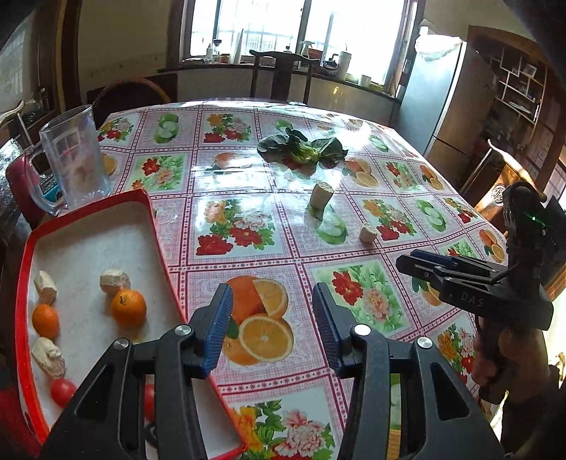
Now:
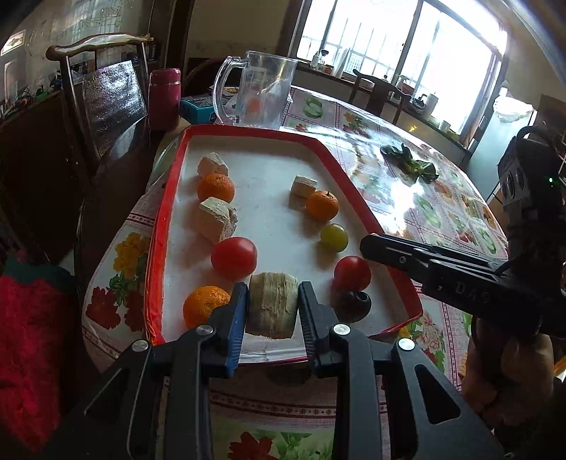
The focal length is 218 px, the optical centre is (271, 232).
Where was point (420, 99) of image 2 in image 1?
[331, 60]
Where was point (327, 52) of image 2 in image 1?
[220, 41]
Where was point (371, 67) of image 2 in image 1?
[271, 41]
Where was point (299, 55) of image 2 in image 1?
[193, 52]
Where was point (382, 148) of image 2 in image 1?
[260, 144]
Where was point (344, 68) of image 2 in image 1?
[242, 52]
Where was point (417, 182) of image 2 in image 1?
[314, 174]
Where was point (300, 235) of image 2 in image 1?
hidden
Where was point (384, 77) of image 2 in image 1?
[286, 48]
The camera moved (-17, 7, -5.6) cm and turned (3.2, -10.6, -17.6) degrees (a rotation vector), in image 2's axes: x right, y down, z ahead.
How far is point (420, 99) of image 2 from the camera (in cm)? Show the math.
Match in image 1: (331, 60)
Lens distortion: too large to triangulate
Depth by eye ≈ 122.5 cm
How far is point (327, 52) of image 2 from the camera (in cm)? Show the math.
Match in image 1: (220, 41)
Lens distortion: too large to triangulate
Depth by eye ≈ 121.3 cm
